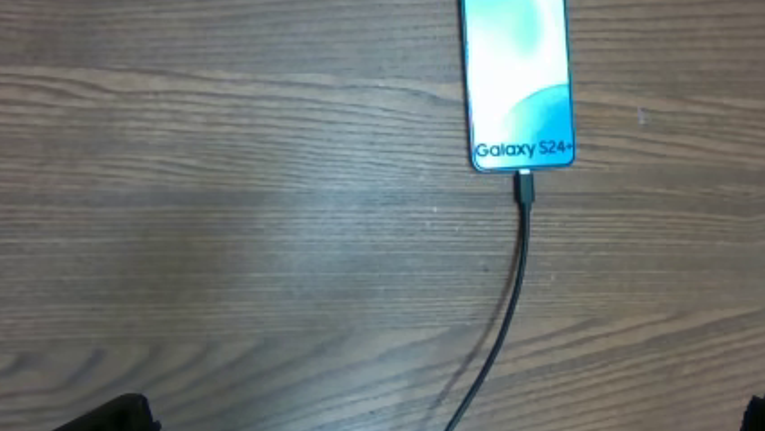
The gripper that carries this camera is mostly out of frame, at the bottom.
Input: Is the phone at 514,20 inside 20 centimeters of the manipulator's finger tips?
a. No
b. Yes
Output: a.
